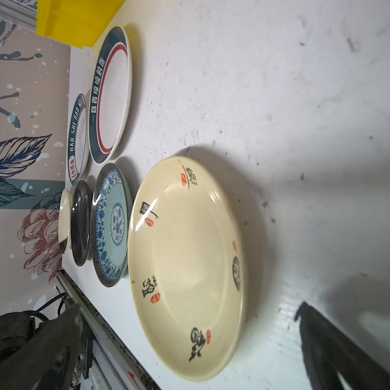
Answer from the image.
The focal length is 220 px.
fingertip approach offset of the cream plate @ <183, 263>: 75 millimetres
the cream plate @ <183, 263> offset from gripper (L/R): left 4 millimetres
